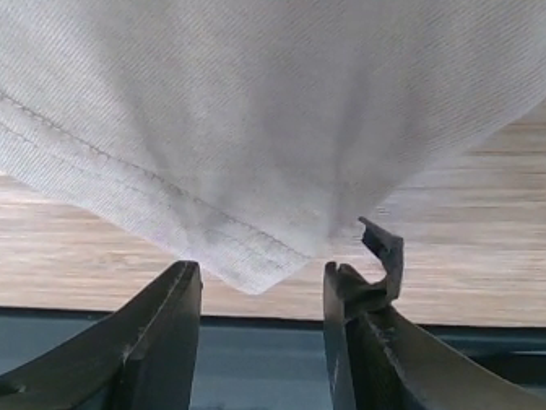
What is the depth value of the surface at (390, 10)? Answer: 10.1 cm
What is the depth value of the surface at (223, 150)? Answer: 13.3 cm
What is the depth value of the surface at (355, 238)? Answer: 15.0 cm
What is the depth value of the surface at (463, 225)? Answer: 14.3 cm
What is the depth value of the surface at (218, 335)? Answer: 20.3 cm
